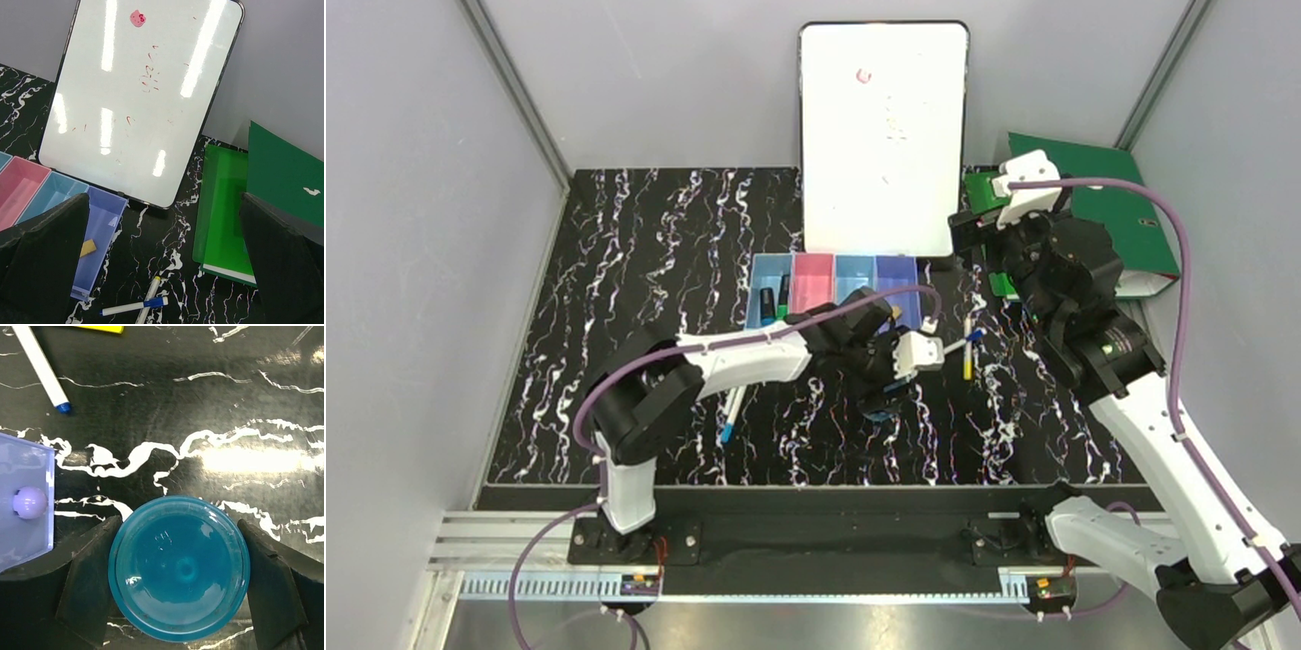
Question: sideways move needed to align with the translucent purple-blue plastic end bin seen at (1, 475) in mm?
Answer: 93 left

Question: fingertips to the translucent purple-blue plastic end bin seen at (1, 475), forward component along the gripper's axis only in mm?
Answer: 10

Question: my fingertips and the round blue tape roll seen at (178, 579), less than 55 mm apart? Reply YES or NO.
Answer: YES

